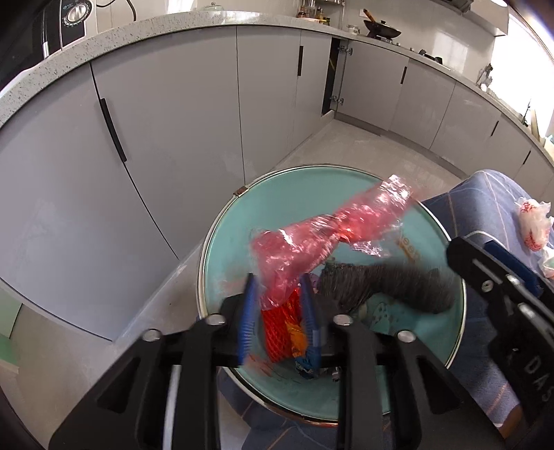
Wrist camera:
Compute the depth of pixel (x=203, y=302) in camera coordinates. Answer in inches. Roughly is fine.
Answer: It's about 5 in away.
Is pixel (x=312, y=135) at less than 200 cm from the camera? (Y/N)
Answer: Y.
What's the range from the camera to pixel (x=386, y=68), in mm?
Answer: 1058 mm or so.
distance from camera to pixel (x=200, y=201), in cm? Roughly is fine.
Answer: Its depth is about 66 cm.
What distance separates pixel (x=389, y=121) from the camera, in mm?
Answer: Estimated at 1357 mm.
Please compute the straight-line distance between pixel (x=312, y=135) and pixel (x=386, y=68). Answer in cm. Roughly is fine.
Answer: That's roughly 80 cm.
